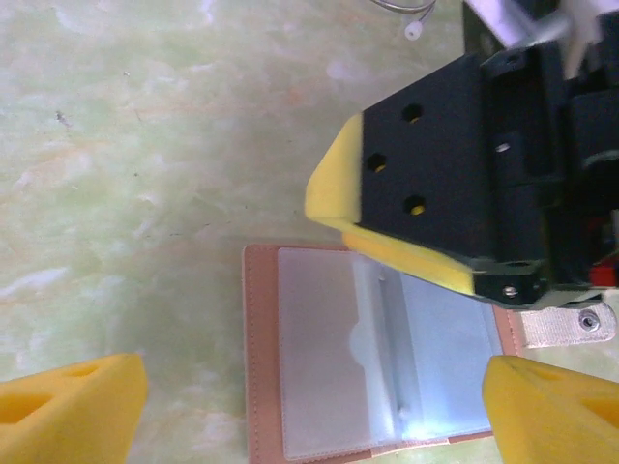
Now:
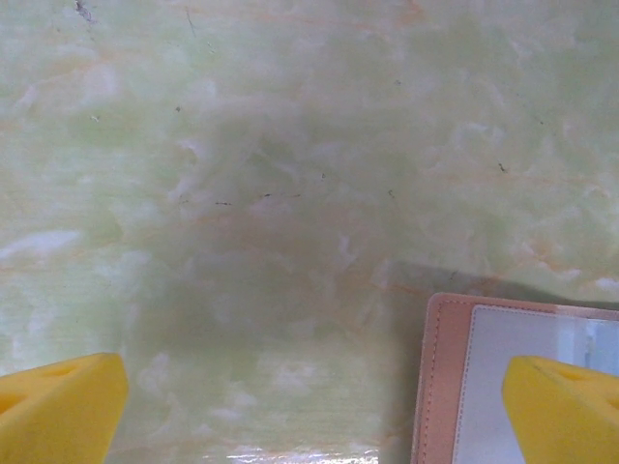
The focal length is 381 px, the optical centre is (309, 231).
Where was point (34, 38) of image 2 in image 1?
[27, 140]
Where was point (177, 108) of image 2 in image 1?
[135, 174]
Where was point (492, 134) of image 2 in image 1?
hidden
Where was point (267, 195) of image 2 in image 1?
[207, 225]
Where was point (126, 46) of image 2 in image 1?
[94, 138]
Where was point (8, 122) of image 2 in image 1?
[8, 197]
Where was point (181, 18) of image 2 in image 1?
[132, 117]
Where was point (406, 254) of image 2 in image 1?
[315, 253]
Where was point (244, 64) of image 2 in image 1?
[180, 141]
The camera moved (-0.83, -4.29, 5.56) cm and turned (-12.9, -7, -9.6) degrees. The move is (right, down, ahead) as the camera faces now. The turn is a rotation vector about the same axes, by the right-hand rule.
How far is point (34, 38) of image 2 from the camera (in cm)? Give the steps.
Match in image 1: (27, 140)
Lens distortion: small
Without the rotation = (27, 140) rotated by (12.9, 7, 9.6) degrees = (97, 10)
Disparity in x = 97 − 34 = 63 px
Pixels from centre = 97 − 309 = -212 px
Depth = (focal length × move right − pixels from centre × move ahead) ÷ disparity = (381 × (-0.83) − (-212) × 5.56) ÷ 63 = (-316.23 − (-1178.72)) ÷ 63 = 862.49 ÷ 63 = 13.7 cm
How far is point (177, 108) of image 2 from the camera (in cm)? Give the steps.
Match in image 1: (135, 174)
Lens distortion: small
Without the rotation = (135, 174) rotated by (12.9, 7, 9.6) degrees = (198, 61)
Disparity in y = 61 − 108 = -47 px
Pixels from centre = 61 − 231 = -170 px
Depth = (focal length × move down − pixels from centre × move ahead) ÷ disparity = (381 × (-4.29) − (-170) × 5.56) ÷ (-47) = (-1634.49 − (-945.2)) ÷ (-47) = -689.29 ÷ (-47) = 14.7 cm
